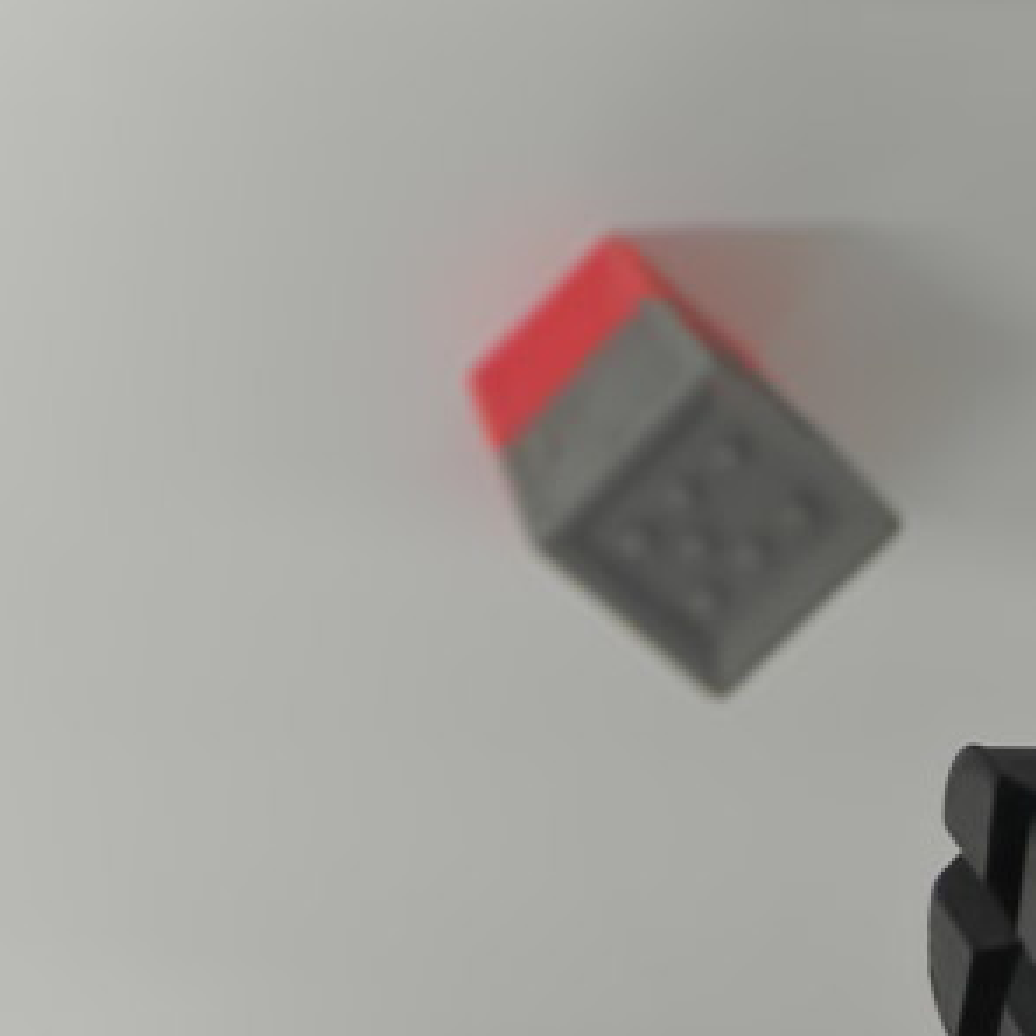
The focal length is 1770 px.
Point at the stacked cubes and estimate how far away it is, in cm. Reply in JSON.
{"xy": [680, 470], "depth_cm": 36.4}
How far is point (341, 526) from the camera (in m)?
0.478
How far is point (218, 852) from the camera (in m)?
0.504
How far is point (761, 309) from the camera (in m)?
0.463
